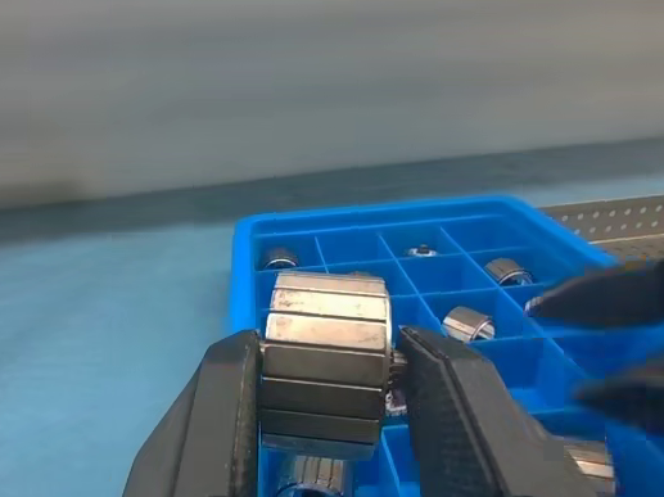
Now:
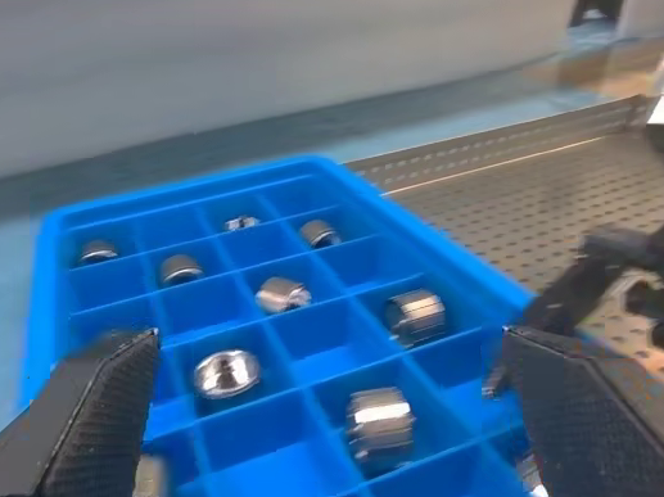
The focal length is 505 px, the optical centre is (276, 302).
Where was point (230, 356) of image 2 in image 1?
hidden
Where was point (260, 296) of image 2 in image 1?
[445, 322]
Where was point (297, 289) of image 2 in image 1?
[485, 322]
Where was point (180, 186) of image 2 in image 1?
[365, 209]
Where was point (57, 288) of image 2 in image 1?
[250, 283]
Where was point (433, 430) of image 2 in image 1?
[650, 495]
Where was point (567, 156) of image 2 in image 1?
out of view
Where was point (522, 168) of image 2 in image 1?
out of view
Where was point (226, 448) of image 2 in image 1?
[407, 463]
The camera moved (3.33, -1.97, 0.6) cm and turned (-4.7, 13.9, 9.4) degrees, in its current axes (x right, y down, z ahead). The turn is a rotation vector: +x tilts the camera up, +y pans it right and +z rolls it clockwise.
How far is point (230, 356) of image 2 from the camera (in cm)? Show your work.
Same point in image 1: hidden, so can't triangulate
Estimated depth ≈ 25.8 cm
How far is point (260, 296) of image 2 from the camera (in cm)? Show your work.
Same point in image 1: (445, 322)
Lens distortion: small
With the camera's turn undone = (445, 322) rotated by (4.7, -13.9, -9.4) degrees = (315, 264)
Parallax in x = 315 − 260 = 55 px
Pixels from centre = 315 − 276 = 39 px
Depth = (focal length × move right − pixels from centre × move ahead) ÷ parallax = (505 × 3.33 − 39 × 0.6) ÷ 55 = (1681.65 − 23.4) ÷ 55 = 1658.25 ÷ 55 = 30.1 cm
